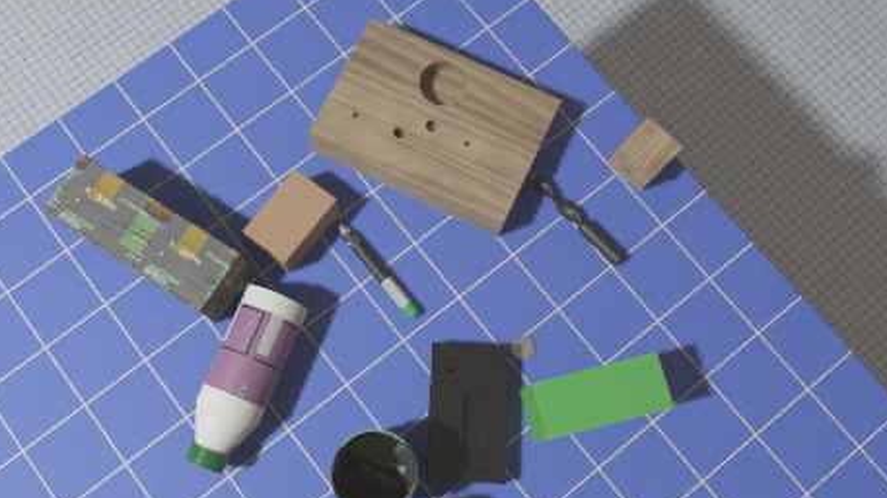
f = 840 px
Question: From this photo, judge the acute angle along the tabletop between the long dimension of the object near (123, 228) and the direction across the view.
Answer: about 32 degrees

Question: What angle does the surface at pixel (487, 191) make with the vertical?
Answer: about 90 degrees

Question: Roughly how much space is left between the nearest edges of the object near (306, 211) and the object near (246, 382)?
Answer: about 2.5 centimeters

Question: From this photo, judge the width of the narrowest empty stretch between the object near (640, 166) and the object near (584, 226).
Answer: about 5.0 centimeters

